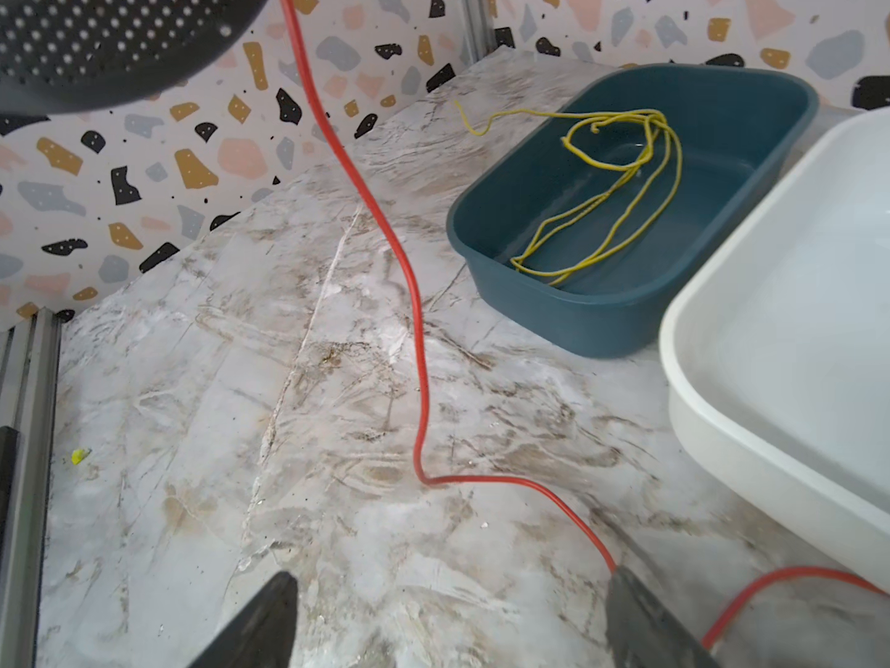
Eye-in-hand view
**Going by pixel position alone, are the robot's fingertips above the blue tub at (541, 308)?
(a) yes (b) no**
b

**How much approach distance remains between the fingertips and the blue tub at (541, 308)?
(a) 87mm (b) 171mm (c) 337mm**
b

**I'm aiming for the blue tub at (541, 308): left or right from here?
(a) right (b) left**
a

